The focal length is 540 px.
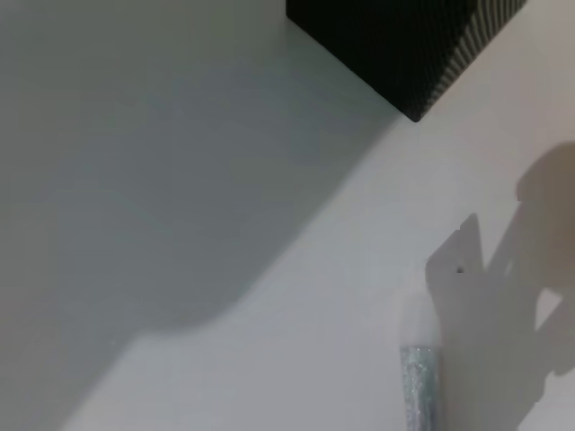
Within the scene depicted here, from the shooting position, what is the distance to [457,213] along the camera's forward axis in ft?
0.695

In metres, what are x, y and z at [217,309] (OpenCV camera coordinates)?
(-0.028, 0.035, 0.204)

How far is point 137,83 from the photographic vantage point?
0.742 ft

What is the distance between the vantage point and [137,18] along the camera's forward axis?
0.233 metres

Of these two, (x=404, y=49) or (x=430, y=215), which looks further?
(x=430, y=215)

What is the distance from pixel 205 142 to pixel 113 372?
94 millimetres

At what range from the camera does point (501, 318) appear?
0.202 meters

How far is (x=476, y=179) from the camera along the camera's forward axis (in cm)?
21.5

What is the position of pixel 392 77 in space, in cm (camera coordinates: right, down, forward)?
(3.7, -5.3, 20.6)

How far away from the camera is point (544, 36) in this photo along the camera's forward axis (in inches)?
8.99

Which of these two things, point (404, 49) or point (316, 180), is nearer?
point (404, 49)

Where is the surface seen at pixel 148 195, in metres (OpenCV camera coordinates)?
(-0.057, -0.008, 0.215)

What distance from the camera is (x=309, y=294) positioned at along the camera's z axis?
20.5 centimetres

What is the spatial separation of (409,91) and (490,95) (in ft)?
0.136

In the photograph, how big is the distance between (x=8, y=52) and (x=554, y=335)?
0.244 metres

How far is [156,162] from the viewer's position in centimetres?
21.8

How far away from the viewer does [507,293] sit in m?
0.204

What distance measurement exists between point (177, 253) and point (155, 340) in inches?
1.30

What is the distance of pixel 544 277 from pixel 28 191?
7.93 inches

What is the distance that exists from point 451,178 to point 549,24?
80mm

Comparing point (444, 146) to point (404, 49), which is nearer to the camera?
point (404, 49)
